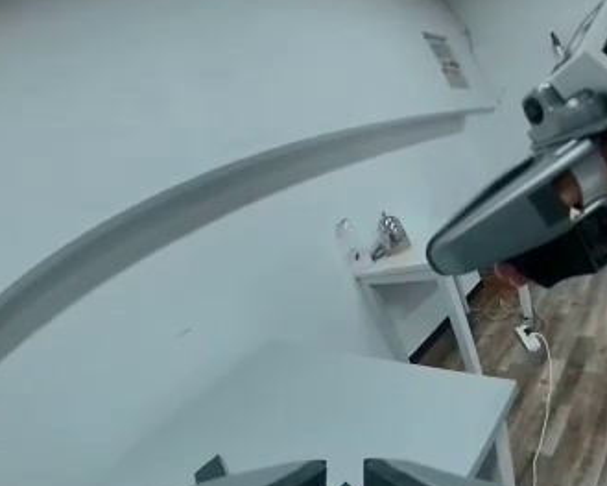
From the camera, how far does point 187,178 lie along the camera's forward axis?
106.1 cm

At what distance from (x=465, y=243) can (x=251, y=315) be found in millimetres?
1167

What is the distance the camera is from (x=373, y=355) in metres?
1.437

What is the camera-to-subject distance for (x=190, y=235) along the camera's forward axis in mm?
1170

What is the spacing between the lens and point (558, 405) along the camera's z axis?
727 mm

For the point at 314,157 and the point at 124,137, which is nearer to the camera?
the point at 124,137

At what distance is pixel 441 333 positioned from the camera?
5.605 feet

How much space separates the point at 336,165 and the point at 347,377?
4.028ft

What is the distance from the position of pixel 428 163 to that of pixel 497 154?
129.4cm

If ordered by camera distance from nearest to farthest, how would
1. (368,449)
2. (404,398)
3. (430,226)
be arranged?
(368,449)
(404,398)
(430,226)

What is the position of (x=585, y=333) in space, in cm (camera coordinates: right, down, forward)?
(150.4, 37.4, 98.9)

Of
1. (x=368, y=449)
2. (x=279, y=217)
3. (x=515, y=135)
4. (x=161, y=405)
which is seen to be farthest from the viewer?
(x=515, y=135)

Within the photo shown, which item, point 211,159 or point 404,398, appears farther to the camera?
point 211,159

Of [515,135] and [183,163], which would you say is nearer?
[183,163]

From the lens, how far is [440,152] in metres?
2.051

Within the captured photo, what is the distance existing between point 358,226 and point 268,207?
0.515 metres

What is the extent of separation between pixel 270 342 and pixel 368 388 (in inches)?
28.56

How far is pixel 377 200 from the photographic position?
1657mm

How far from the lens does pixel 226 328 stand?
1.142 meters

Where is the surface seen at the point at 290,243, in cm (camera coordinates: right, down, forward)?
(-6.2, -0.1, 135.6)

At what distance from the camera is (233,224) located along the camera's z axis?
49.47 inches

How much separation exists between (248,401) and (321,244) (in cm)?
87.8

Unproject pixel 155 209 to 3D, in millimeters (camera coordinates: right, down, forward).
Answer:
(-593, -155, 1125)
